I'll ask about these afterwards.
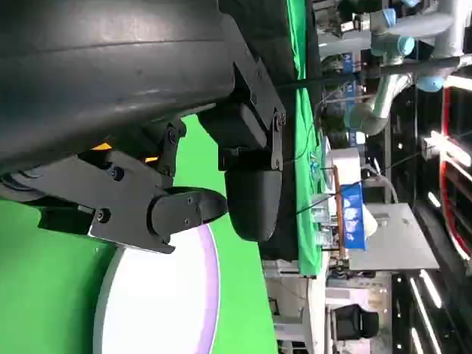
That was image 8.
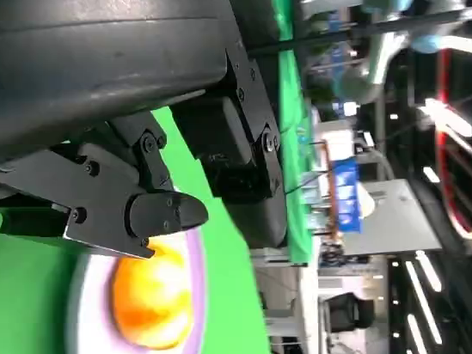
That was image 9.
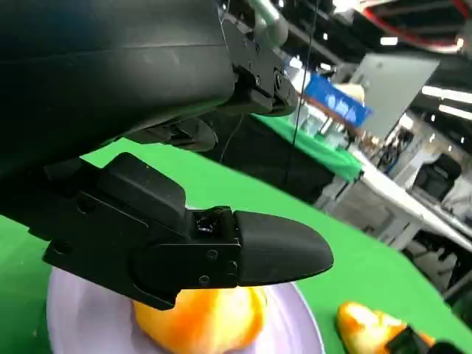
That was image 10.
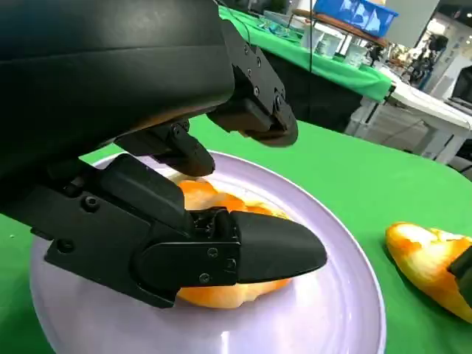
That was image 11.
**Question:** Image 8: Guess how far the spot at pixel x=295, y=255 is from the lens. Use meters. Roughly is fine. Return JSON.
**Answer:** {"answer_m": 1.0}

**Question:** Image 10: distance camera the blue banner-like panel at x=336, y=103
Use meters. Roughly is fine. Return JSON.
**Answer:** {"answer_m": 1.0}

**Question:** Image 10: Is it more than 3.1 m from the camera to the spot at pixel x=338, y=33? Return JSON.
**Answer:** {"answer": true}

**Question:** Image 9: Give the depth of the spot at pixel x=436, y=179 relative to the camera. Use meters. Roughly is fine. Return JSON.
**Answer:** {"answer_m": 5.6}

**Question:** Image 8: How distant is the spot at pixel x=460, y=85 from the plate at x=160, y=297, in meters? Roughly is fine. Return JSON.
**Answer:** {"answer_m": 6.2}

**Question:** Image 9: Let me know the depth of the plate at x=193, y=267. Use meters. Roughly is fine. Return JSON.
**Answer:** {"answer_m": 0.4}

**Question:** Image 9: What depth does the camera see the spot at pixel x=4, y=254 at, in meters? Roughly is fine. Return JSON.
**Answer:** {"answer_m": 0.2}

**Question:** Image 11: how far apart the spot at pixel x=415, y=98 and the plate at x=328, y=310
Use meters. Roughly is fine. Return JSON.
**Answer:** {"answer_m": 1.1}

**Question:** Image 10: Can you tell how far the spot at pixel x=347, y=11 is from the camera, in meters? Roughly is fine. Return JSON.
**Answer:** {"answer_m": 5.3}

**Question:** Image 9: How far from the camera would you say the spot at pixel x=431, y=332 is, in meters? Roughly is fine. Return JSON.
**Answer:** {"answer_m": 4.9}

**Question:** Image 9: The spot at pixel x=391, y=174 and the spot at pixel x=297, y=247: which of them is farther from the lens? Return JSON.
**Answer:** {"answer": "spot at pixel x=391, y=174"}

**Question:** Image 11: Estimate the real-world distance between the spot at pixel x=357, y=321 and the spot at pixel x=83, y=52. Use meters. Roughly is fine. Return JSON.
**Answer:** {"answer_m": 0.2}

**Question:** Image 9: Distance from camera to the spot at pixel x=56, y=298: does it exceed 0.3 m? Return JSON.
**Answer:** {"answer": false}

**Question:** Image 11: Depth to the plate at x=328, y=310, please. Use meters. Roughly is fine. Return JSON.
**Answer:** {"answer_m": 0.2}

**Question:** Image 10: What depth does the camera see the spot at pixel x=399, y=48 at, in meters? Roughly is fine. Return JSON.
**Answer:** {"answer_m": 5.3}

